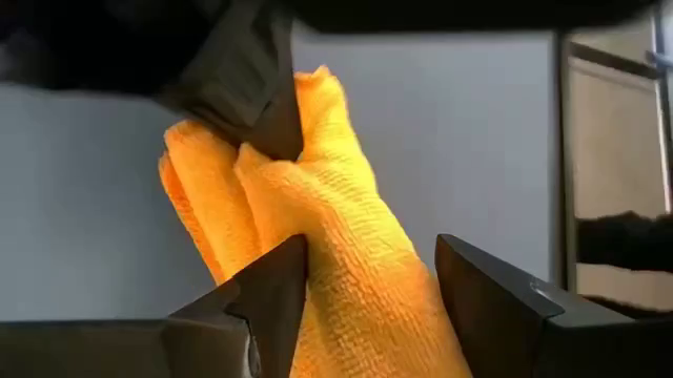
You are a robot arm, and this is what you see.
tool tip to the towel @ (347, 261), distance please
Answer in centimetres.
1.2 centimetres.
